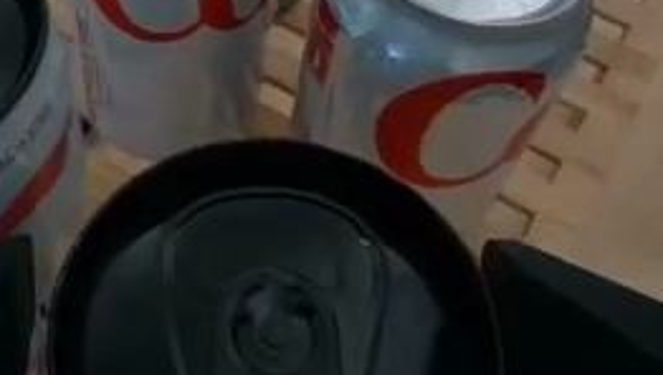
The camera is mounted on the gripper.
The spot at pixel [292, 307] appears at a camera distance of 4.0 inches.
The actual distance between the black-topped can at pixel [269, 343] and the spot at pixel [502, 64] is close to 4.2 inches.
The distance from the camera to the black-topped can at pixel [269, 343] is 3.8 inches.
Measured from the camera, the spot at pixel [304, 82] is 8.6 inches away.
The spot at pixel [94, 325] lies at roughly 3.9 inches from the camera.
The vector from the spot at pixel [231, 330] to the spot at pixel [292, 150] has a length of 1.0 inches.
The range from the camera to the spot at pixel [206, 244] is 4.1 inches.
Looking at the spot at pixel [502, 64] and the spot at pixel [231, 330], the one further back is the spot at pixel [502, 64].
